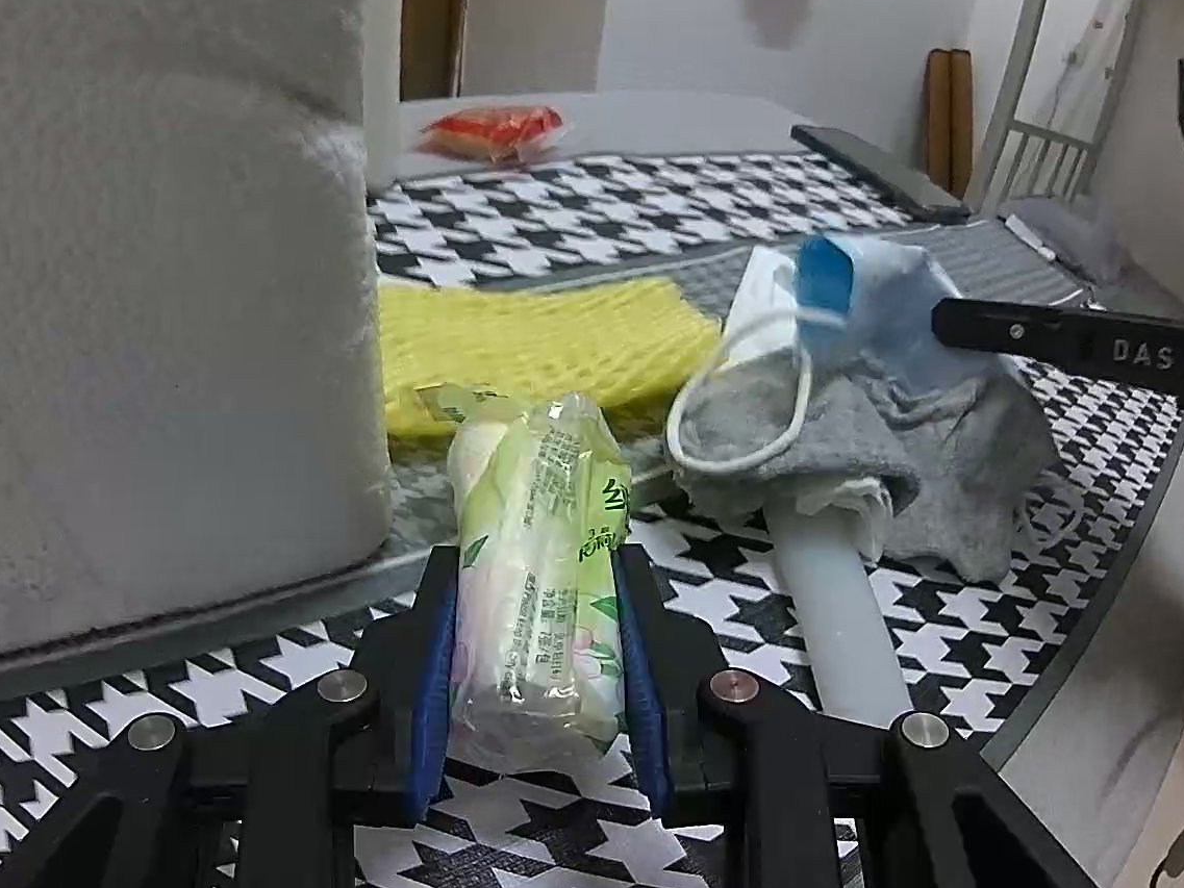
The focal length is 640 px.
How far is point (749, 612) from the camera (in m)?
0.154
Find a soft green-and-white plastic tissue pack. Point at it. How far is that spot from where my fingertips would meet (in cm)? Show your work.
Where the fingertips would meet: pixel (534, 565), depth ≈ 13.1 cm
Soft green-and-white plastic tissue pack: pixel (542, 581), depth ≈ 9.7 cm
Ahead = object depth - fingertip depth = 9.7 - 13.1 = -3.4 cm
Right of the fingertips ≈ 0.1 cm
Down from the fingertips ≈ -0.6 cm
Straight-line distance = √(ahead² + right² + down²) = √((-3.4)² + 0.1² + (-0.6)²) = 3.5 cm
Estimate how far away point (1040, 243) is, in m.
1.106
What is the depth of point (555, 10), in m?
1.328
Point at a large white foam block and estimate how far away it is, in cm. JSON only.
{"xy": [42, 258], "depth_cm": 6.9}
